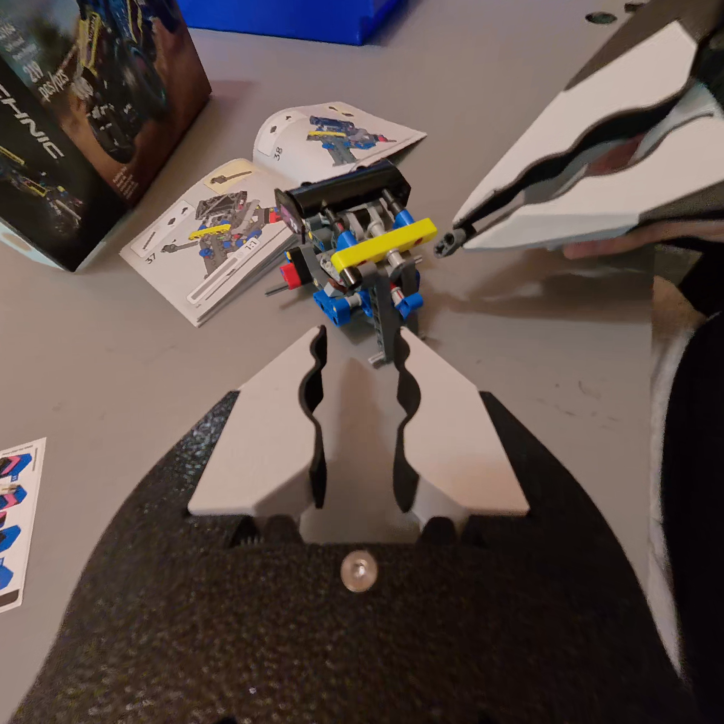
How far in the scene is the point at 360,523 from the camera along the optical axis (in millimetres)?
145

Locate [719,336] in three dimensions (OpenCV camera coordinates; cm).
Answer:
(21.0, -1.5, 17.8)

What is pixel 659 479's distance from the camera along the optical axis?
155 millimetres

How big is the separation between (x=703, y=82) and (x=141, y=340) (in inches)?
12.11

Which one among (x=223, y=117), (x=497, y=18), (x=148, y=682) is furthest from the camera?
(x=497, y=18)

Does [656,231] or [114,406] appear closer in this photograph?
[656,231]

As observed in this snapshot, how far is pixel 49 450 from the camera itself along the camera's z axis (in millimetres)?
167

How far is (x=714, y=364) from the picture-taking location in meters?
0.17

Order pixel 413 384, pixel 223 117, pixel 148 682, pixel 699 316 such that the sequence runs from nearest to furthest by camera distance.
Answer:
pixel 148 682
pixel 413 384
pixel 699 316
pixel 223 117

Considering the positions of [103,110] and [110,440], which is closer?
[110,440]

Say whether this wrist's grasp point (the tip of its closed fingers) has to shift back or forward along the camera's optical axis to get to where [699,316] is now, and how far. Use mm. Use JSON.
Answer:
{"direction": "forward", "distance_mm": 53}

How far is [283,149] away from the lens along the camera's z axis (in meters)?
0.25

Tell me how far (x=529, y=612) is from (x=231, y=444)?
0.07m

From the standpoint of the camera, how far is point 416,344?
11.9cm

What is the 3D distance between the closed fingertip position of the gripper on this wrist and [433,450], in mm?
87

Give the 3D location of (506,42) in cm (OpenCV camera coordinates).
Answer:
(16.6, -36.7, 35.0)

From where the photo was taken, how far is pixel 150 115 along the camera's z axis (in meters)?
0.26

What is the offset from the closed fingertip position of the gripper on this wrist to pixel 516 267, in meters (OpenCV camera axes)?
(0.106, -0.050, 0.055)

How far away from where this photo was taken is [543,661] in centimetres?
4.1

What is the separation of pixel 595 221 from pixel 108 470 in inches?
10.17

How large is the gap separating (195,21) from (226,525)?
2.064 feet

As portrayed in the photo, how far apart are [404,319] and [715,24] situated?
0.16 m

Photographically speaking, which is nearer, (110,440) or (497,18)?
(110,440)

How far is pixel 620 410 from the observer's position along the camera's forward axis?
6.35 inches

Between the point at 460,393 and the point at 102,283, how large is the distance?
26.1cm

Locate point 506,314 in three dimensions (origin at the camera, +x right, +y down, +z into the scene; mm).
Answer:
(91, -30, 191)

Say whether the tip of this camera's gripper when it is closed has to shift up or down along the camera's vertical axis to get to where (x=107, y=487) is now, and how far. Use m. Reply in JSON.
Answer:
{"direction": "down", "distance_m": 0.079}
